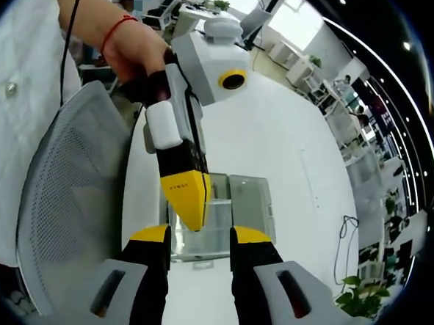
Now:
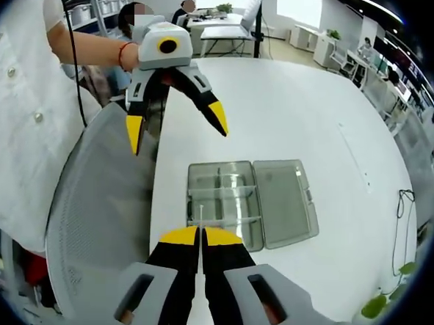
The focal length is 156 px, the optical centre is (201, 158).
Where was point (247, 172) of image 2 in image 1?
[223, 184]
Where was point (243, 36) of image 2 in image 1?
[236, 41]
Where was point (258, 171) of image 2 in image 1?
[232, 184]
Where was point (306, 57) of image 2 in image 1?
[280, 72]
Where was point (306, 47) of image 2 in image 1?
[283, 63]
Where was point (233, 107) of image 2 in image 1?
[212, 112]
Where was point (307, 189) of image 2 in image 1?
[269, 205]
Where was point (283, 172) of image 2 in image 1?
[251, 187]
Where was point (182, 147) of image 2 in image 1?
hidden
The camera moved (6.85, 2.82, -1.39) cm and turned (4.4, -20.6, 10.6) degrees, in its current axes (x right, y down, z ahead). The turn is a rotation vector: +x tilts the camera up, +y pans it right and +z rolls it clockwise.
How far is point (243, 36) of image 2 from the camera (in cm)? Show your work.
Same point in image 1: (236, 41)
Lens distortion: too large to triangulate
Estimated depth ≈ 57.7 cm
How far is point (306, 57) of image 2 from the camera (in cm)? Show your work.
Same point in image 1: (280, 72)
Lens distortion: too large to triangulate
Estimated depth ≈ 249.8 cm
